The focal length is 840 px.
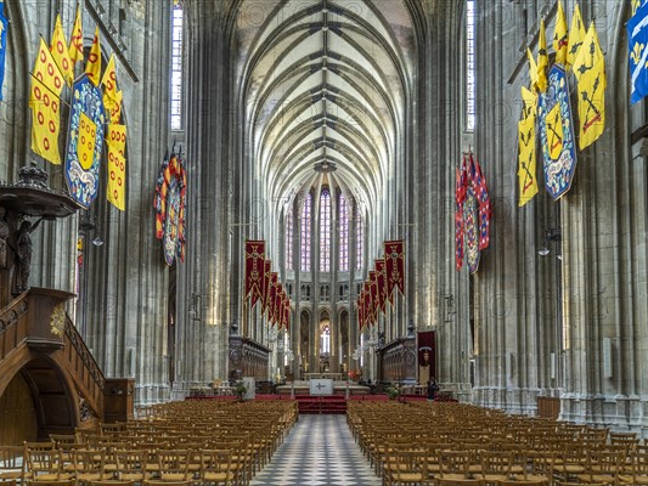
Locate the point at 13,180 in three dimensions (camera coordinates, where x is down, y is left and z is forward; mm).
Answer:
(-1330, 6586, 17789)

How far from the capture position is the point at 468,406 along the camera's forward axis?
28.6m

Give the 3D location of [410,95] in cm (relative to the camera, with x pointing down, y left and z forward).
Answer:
(-966, -565, 5506)

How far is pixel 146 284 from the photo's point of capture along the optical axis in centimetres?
2826

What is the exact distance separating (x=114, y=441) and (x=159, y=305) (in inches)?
669

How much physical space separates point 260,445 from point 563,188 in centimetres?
938

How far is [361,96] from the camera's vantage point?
227 ft

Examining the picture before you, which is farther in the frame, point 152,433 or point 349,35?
point 349,35

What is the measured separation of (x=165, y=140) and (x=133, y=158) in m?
3.96

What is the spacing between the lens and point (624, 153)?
1956 centimetres

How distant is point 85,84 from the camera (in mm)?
19207

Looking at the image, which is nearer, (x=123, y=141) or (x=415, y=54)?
(x=123, y=141)

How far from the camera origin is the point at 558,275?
28.1 meters

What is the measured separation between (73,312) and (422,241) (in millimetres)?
27803

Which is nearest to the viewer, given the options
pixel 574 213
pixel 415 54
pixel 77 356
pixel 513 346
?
pixel 77 356

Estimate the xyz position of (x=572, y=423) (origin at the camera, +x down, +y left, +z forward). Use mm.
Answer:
(3993, -5485, 18654)

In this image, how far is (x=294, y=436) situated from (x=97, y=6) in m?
14.2

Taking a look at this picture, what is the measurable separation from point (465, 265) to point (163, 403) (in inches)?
723

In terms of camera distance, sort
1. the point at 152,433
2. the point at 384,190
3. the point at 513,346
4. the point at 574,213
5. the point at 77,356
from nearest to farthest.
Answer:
1. the point at 152,433
2. the point at 77,356
3. the point at 574,213
4. the point at 513,346
5. the point at 384,190

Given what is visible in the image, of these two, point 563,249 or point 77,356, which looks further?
point 563,249

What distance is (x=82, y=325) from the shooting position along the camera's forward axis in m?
26.5

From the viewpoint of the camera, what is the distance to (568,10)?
22.1m

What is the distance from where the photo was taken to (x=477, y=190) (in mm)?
29638
